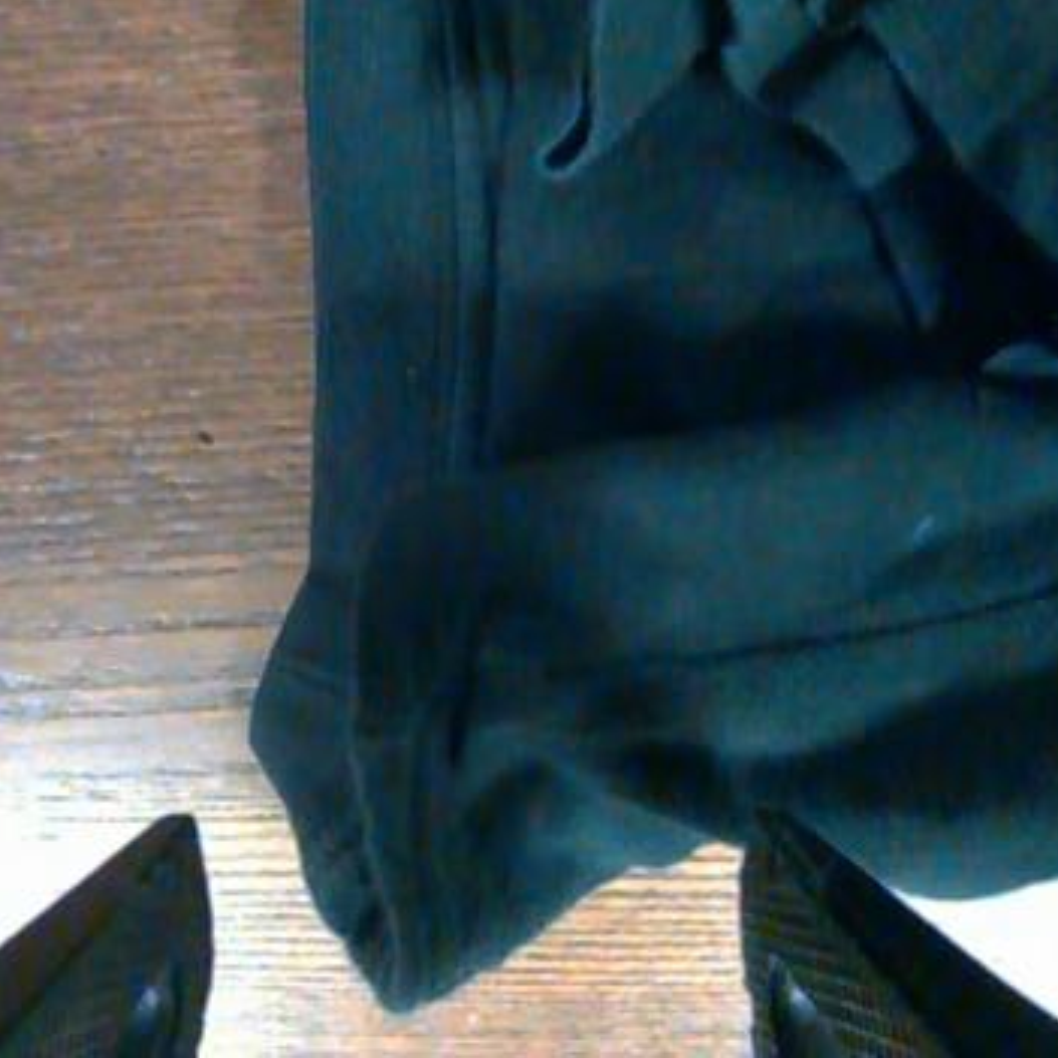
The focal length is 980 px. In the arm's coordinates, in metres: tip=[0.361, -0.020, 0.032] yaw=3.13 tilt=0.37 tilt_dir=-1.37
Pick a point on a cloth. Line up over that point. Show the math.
Cloth: pixel (878, 483)
Spot straight below the gripper: (497, 741)
Error right in the image ≈ 0.048 m
Error up in the image ≈ 0.037 m
Image right, in the arm's axes = (cos(yaw), sin(yaw)) = (cos(3.13), sin(3.13)) = (-1.000, 0.012)
Image up, in the arm's axes = (-sin(yaw), cos(yaw)) = (-0.012, -1.000)
Move = error right × image right + error up × image up = 0.048 × (-1.000, 0.012) + 0.037 × (-0.012, -1.000) = (-0.048, -0.036) m
Target = tip + move = (0.361, -0.020) + (-0.048, -0.036) = (0.313, -0.056) m
Length of the move = √((-0.048)² + (-0.036)²) = 0.060 m
Already lined up (within 0.02 m)? 0.060 ≥ 0.02, so no
